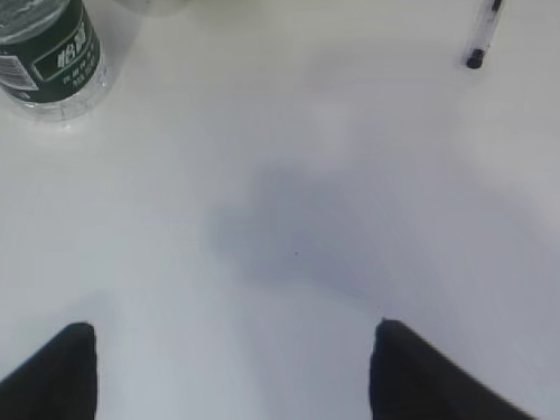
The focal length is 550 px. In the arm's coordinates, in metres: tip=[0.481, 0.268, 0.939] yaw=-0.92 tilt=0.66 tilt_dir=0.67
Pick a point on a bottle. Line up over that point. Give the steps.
Bottle: at (15, 27)
Where the gripper would land: (232, 374)
Gap right in the picture ≈ -0.092 m
Gap up in the picture ≈ 0.139 m
Picture right, in the arm's axes = (cos(yaw), sin(yaw)) = (cos(-0.92), sin(-0.92)) = (0.606, -0.796)
Picture up, in the arm's axes = (-sin(yaw), cos(yaw)) = (0.796, 0.606)
Move = gap right · picture right + gap up · picture up = -0.092 · (0.606, -0.796) + 0.139 · (0.796, 0.606) = (0.055, 0.157) m
New position = tip + move = (0.481, 0.268) + (0.055, 0.157) = (0.536, 0.425) m
Length of the move = √(0.055² + 0.157²) = 0.166 m
Lined up already (within 0.02 m)? 0.166 ≥ 0.02, so no
